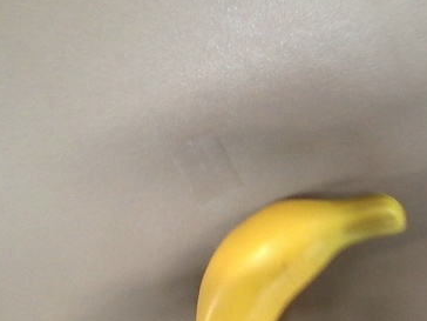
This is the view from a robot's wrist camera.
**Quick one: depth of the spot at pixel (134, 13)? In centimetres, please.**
Looks like 20.3 cm.

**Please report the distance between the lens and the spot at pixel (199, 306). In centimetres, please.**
Roughly 19.6 cm.

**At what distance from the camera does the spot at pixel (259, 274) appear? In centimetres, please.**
It's 18.2 cm away.

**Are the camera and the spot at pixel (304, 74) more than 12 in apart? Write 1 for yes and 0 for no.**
0

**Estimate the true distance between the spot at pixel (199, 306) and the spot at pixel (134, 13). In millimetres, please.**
roughly 129 mm

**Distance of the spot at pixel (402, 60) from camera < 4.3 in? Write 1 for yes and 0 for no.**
0

